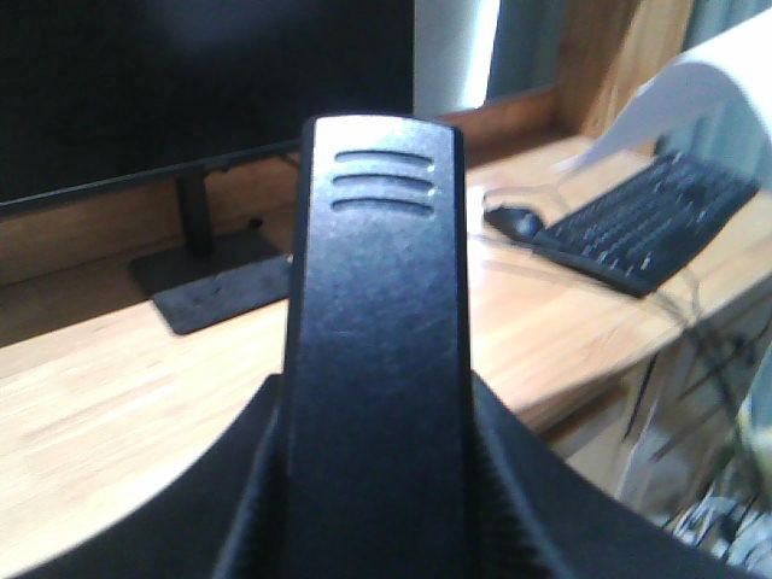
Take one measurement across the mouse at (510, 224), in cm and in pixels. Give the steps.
Real size ≈ 4.4 cm
Edge pixels: (504, 234), (522, 208)
Size in pixels = √((522 - 504)² + (234 - 208)²) = 32 px
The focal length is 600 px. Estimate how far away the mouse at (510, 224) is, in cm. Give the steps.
Depth = focal length · real size / size in pixels = 600 · 4.4 / 32 = 82.5 cm
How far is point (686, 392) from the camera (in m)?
0.782
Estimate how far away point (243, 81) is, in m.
0.612
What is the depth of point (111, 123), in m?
0.554
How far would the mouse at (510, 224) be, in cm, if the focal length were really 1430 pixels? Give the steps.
Depth = focal length · real size / size in pixels = 1430 · 4.4 / 32 = 196.6 cm
